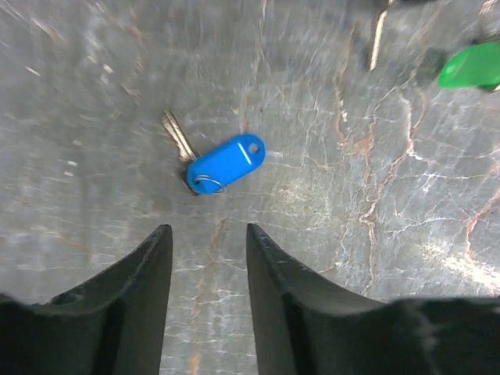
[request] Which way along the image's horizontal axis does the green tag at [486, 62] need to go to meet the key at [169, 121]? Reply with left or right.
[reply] left
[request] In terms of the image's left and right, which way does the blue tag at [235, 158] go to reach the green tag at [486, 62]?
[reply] right
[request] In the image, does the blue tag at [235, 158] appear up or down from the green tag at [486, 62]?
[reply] down
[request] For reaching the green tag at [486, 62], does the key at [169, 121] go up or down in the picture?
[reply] up
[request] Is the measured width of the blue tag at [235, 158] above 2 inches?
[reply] no
